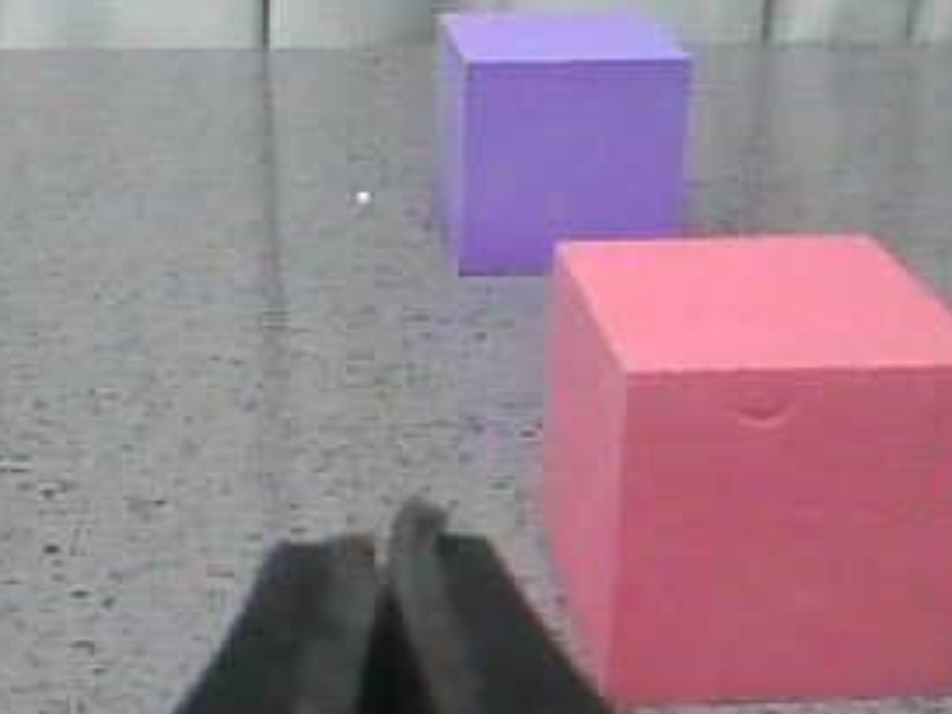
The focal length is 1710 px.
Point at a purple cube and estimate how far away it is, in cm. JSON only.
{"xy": [565, 103], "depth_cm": 45.2}
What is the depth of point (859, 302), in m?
0.289
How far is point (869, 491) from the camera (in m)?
0.271
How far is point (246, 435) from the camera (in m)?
0.376
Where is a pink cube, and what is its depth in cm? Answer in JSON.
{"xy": [768, 404], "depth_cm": 26.5}
